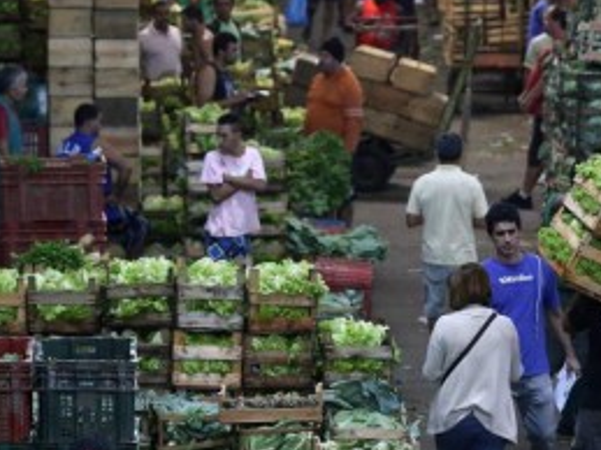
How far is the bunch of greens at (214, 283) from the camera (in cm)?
1651.6
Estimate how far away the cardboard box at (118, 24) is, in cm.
2321.9
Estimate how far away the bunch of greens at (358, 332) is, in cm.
1637.5
